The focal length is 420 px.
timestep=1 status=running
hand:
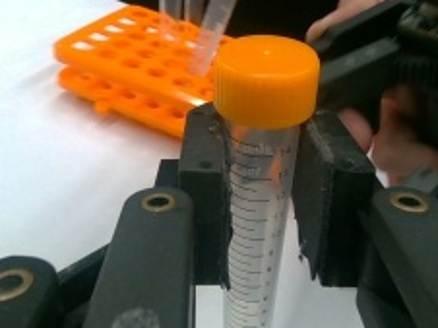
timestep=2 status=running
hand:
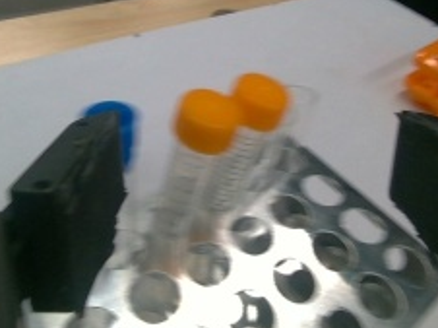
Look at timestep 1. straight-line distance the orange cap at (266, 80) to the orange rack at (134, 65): 262 mm
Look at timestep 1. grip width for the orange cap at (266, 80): 22 mm
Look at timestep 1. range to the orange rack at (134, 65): 331 mm
